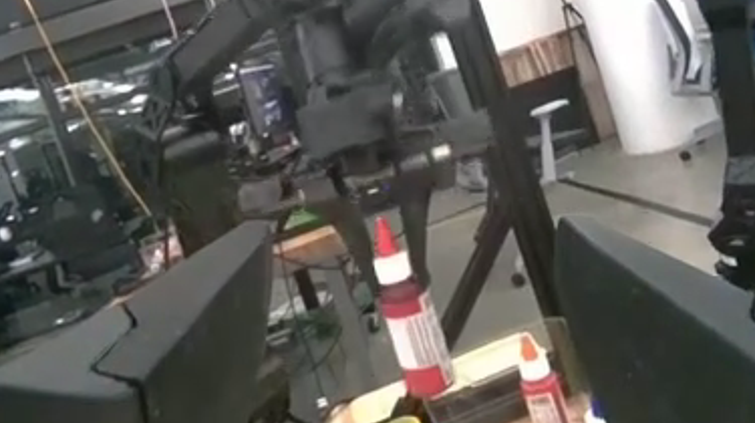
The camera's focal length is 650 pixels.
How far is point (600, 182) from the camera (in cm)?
424.7
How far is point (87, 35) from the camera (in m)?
4.386
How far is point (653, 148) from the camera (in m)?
4.394
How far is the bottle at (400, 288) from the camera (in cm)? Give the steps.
True size ≈ 12.6 cm
Endpoints: (377, 219), (436, 395)
Apparent size = √((436 - 377)² + (395 - 219)²) = 186 px
Distance from the camera = focal length × true size / apparent size = 650 × 12.6 / 186 = 44.0 cm
